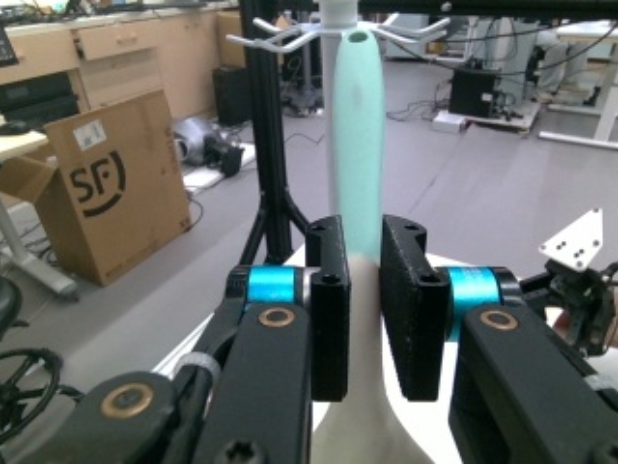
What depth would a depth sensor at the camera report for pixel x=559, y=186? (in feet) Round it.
7

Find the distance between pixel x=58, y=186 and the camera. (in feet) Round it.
5

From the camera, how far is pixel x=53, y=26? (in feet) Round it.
7

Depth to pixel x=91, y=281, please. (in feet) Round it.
6

